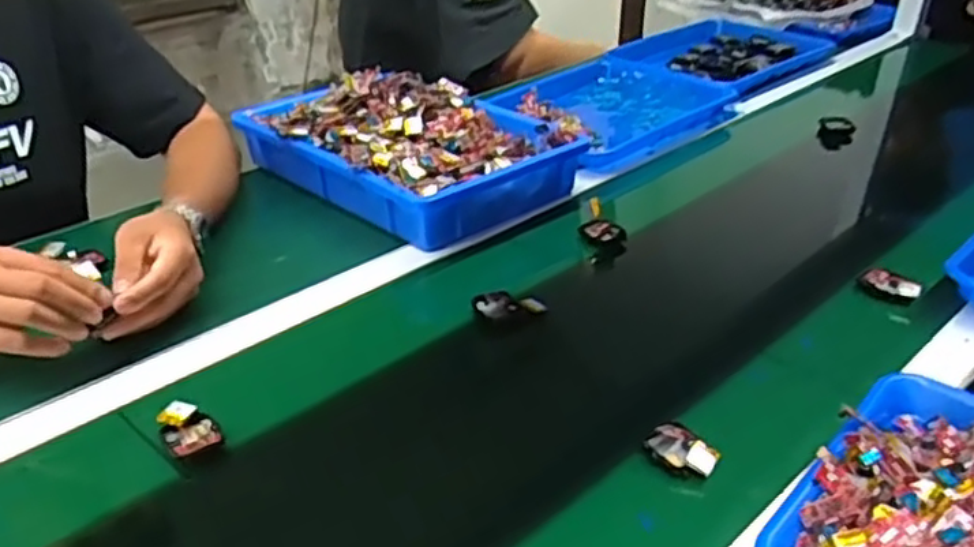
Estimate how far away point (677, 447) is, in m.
0.55
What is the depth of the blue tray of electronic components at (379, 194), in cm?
95.6
